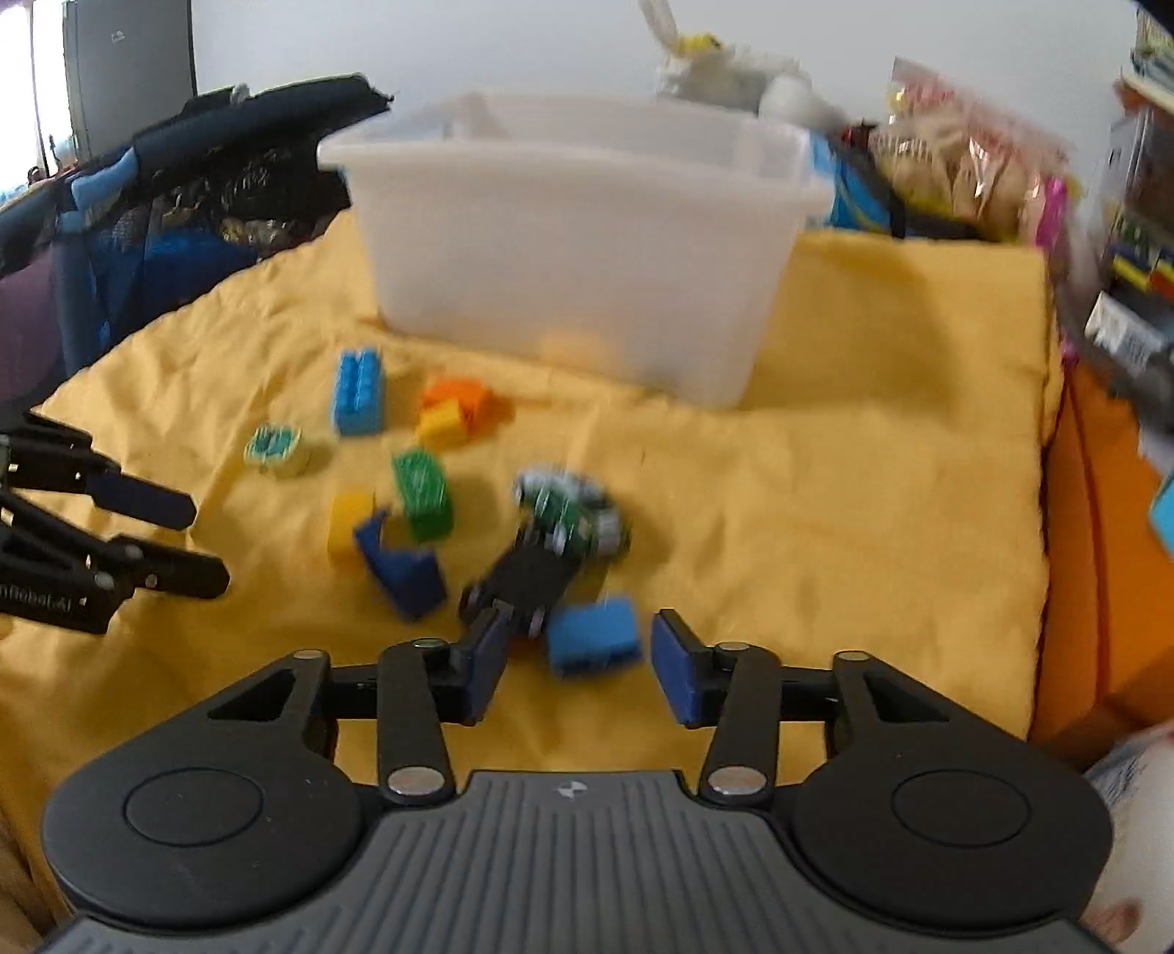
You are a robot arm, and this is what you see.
Q: Looking at the gripper camera image, is the small blue block at (592,636) narrower than 50 millimetres?
A: Yes.
Q: Compared to the white bin at (579,241), is the small blue block at (592,636) down or up on screen?
A: down
